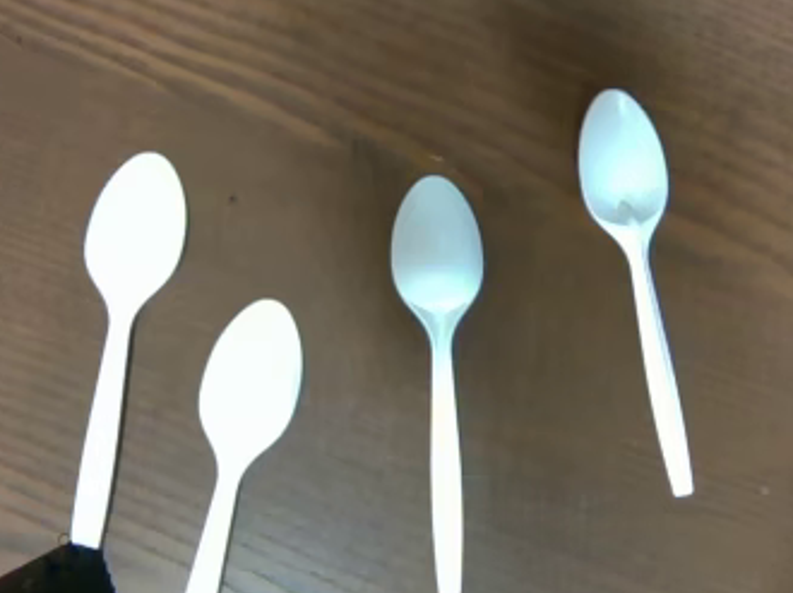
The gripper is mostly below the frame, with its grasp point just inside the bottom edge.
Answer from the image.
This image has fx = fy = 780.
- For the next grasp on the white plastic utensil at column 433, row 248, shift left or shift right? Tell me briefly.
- Left, that's it.
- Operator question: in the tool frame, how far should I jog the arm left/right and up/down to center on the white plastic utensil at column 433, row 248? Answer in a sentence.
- Move 14 millimetres to the left and 44 millimetres down.
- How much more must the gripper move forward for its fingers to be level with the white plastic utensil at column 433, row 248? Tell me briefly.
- 226 millimetres from the fingertips.
